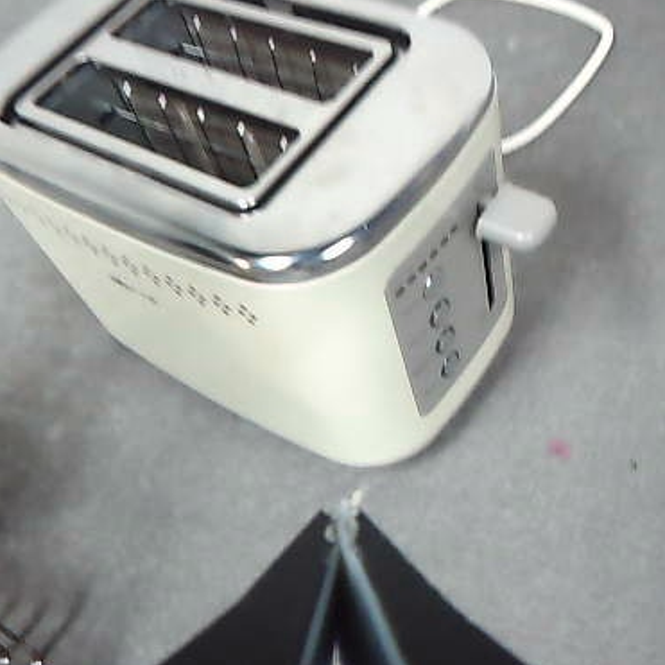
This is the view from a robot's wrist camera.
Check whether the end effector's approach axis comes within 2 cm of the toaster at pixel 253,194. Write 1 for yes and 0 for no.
0
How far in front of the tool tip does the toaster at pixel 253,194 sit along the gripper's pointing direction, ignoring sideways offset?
7.9 in.
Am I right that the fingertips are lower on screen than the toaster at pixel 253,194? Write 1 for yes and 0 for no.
1.
